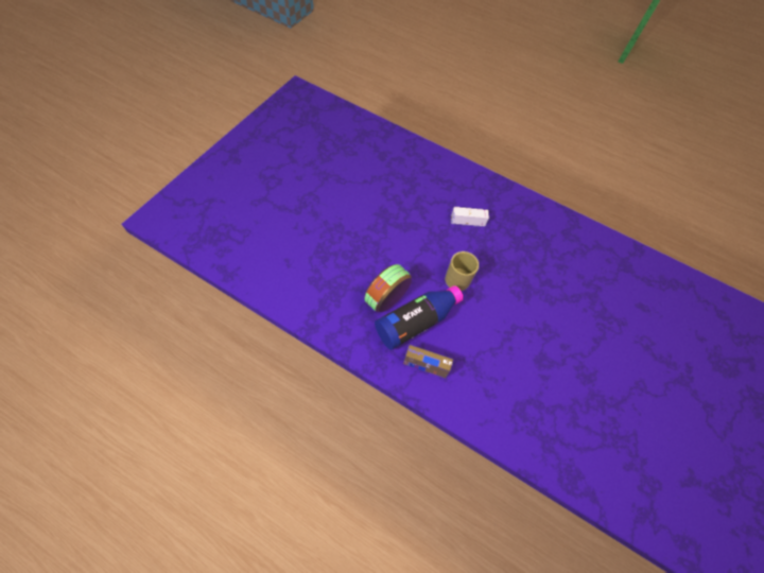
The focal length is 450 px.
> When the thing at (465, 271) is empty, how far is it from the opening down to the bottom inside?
5.2 cm
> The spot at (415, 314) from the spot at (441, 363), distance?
8.8 cm
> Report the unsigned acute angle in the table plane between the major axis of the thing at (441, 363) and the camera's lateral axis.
18 deg
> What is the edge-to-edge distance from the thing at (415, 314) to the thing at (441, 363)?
1.1 cm
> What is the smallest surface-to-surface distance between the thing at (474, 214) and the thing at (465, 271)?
10.5 cm
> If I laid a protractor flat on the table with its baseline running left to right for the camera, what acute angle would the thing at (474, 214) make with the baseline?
3 deg
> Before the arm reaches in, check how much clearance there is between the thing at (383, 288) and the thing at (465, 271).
7.2 cm
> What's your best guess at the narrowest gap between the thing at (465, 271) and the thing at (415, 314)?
1.2 cm
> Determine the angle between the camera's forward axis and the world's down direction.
29 deg
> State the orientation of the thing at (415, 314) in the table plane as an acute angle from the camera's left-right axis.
32 deg
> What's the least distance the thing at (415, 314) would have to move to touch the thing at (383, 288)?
1.1 cm
